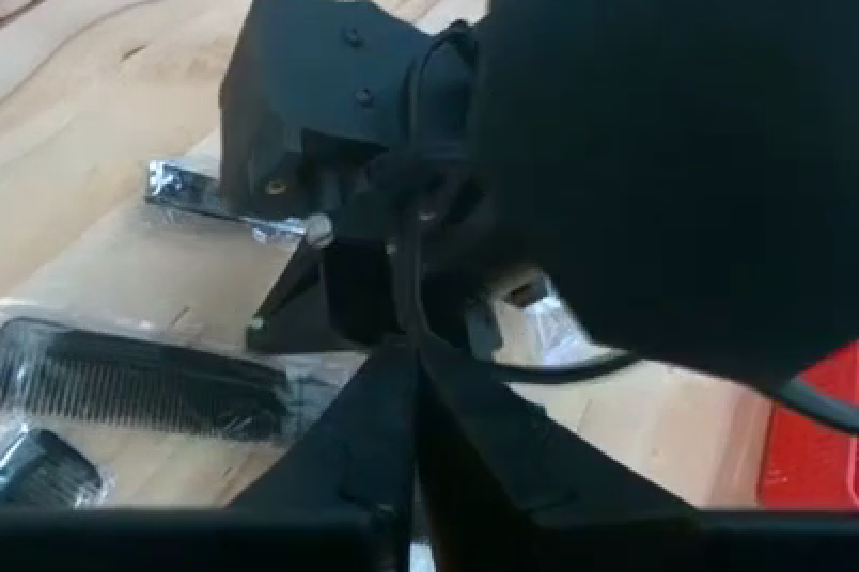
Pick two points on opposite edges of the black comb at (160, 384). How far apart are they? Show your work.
Real size ~ 2.8 cm
Edges: (154, 427), (166, 345)
Size in the image = sqrt((166 - 154)**2 + (427 - 345)**2) = 83 px
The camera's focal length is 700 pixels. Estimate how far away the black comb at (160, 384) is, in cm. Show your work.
Distance = focal length * real size / size in the image = 700 * 2.8 / 83 = 23.6 cm
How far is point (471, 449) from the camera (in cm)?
7.1
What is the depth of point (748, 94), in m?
0.079
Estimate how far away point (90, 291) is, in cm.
23.7
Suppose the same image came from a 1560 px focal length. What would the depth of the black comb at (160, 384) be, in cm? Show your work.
Distance = focal length * real size / size in the image = 1560 * 2.8 / 83 = 52.6 cm
